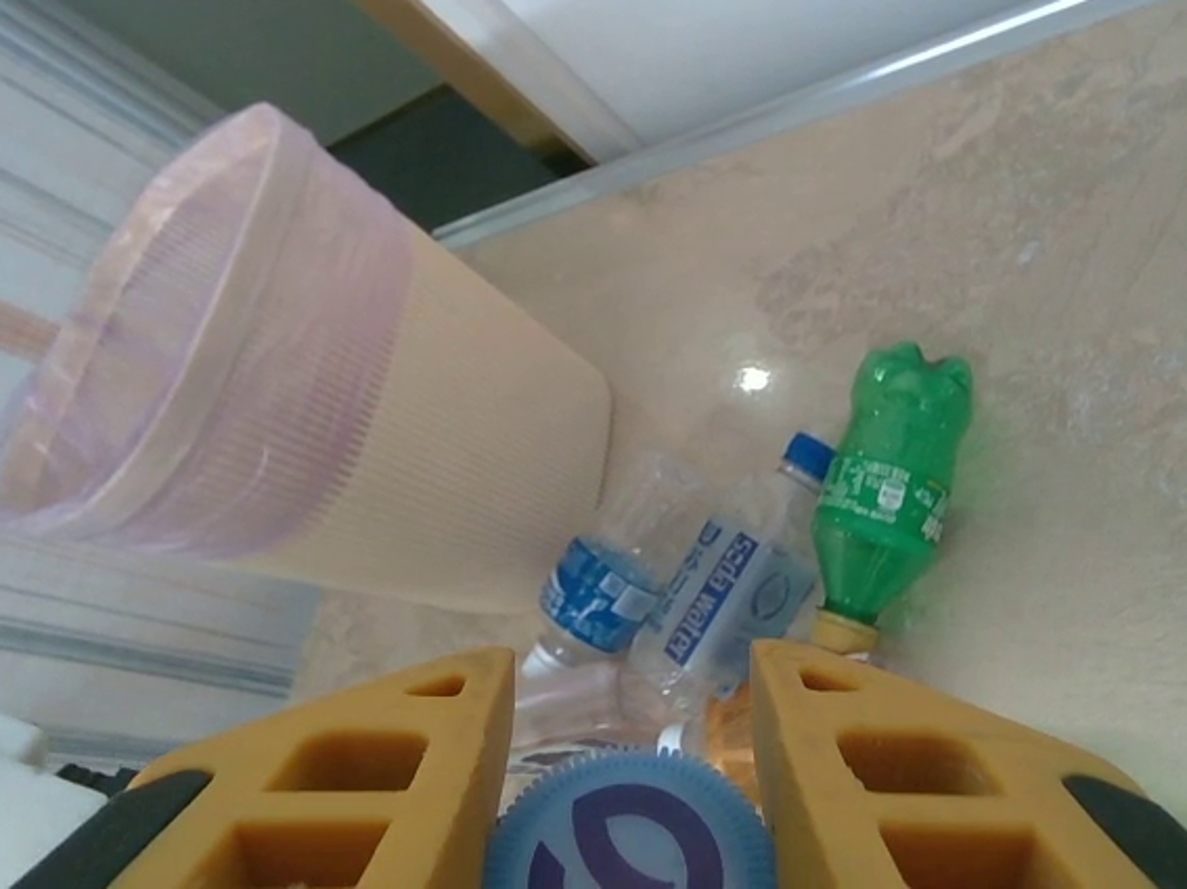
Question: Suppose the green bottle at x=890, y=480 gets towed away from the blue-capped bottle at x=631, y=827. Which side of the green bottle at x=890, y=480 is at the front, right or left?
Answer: right

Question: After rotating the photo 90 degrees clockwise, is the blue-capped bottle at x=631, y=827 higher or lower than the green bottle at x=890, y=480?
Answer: higher

